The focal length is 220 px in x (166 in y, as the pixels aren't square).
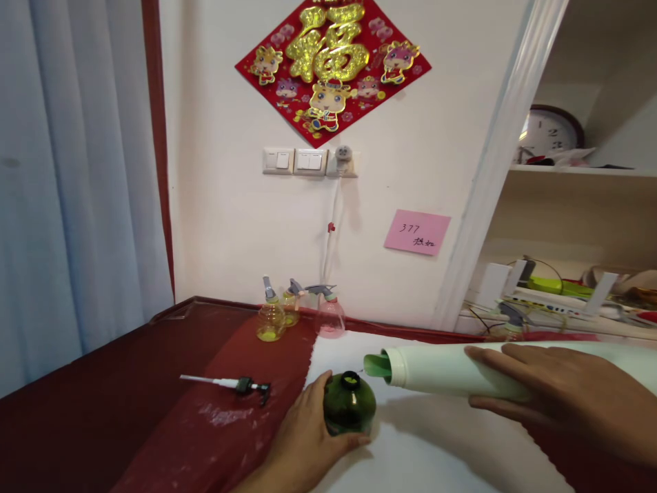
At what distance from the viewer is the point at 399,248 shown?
1.988 ft

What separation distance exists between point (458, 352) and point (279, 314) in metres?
0.405

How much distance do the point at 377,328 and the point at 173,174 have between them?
83.8 cm

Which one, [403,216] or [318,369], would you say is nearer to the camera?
[318,369]

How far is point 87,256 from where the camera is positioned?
0.411m

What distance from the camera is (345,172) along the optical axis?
0.537 meters

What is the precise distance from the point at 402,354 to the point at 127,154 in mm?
690

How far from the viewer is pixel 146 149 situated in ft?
1.546

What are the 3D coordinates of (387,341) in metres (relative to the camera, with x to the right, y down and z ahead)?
(0.154, 0.329, 0.581)

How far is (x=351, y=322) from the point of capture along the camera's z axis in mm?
657

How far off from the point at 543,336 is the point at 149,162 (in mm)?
1194

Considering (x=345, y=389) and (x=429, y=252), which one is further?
(x=429, y=252)

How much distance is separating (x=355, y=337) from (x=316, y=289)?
0.199 m

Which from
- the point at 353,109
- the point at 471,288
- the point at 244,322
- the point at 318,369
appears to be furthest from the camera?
the point at 471,288

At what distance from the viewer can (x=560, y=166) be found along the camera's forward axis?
1.772 ft

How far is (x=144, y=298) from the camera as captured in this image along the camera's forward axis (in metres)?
0.547

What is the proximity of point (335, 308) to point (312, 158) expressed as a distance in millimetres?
520

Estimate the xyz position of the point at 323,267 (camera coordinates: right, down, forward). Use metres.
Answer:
(-0.014, 0.079, 0.631)

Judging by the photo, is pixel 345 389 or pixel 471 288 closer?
pixel 345 389

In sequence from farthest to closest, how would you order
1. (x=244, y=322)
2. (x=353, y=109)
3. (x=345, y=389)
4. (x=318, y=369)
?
(x=244, y=322)
(x=353, y=109)
(x=318, y=369)
(x=345, y=389)

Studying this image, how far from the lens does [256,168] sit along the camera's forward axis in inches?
22.65

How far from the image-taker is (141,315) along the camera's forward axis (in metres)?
0.552

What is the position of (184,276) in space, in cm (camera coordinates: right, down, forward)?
(-48.3, 13.3, 70.7)
